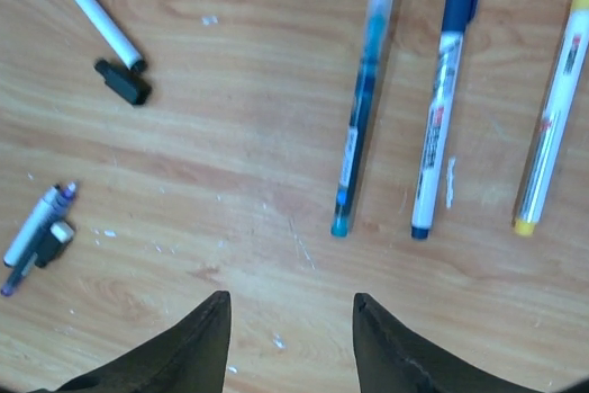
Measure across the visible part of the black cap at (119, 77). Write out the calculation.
Real span: about 3.5 cm
Endpoints: (98, 61), (146, 98)
Span in the image = sqrt((146 - 98)^2 + (98 - 61)^2) = 61 px
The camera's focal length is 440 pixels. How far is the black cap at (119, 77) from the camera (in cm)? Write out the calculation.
Depth = focal length * real span / span in the image = 440 * 3.5 / 61 = 25.2 cm
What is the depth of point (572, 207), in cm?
21.4
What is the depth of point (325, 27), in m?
0.221
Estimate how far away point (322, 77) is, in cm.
22.9
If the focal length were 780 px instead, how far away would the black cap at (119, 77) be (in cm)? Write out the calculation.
Depth = focal length * real span / span in the image = 780 * 3.5 / 61 = 44.8 cm
